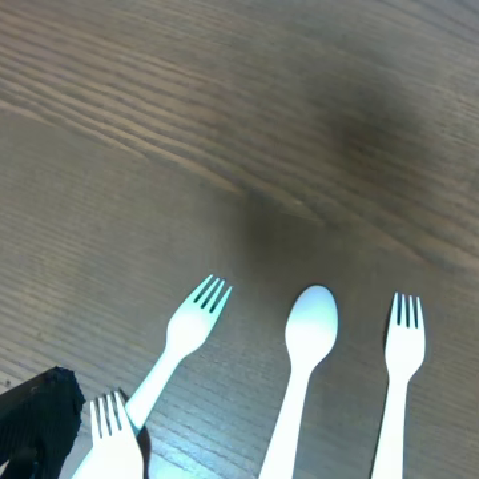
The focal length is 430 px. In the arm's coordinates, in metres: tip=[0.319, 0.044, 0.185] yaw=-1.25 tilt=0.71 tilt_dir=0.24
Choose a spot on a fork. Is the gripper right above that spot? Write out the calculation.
Fork: at (198, 312)
Going straight down, the gripper lands at: (254, 366)
Offset right in the image ≈ -0.037 m
Offset up in the image ≈ 0.033 m
Image right, in the arm's axes = (cos(yaw), sin(yaw)) = (cos(-1.25), sin(-1.25)) = (0.315, -0.949)
Image up, in the arm's axes = (-sin(yaw), cos(yaw)) = (0.949, 0.315)
Move = offset right · image right + offset up · image up = -0.037 · (0.315, -0.949) + 0.033 · (0.949, 0.315) = (0.020, 0.046) m
Goal = tip + move = (0.319, 0.044) + (0.020, 0.046) = (0.339, 0.090) m
Distance to move = √(0.020² + 0.046²) = 0.050 m
Lined up (within 0.02 m)? 0.050 ≥ 0.02, so no
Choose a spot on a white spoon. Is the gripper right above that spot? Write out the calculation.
White spoon: at (314, 319)
Going straight down, the gripper lands at: (254, 366)
Offset right in the image ≈ 0.038 m
Offset up in the image ≈ 0.029 m
Image right, in the arm's axes = (cos(yaw), sin(yaw)) = (cos(-1.25), sin(-1.25)) = (0.315, -0.949)
Image up, in the arm's axes = (-sin(yaw), cos(yaw)) = (0.949, 0.315)
Move = offset right · image right + offset up · image up = 0.038 · (0.315, -0.949) + 0.029 · (0.949, 0.315) = (0.039, -0.027) m
Goal = tip + move = (0.319, 0.044) + (0.039, -0.027) = (0.358, 0.017) m
Distance to move = √(0.039² + (-0.027)²) = 0.047 m
Lined up (within 0.02 m)? 0.047 ≥ 0.02, so no
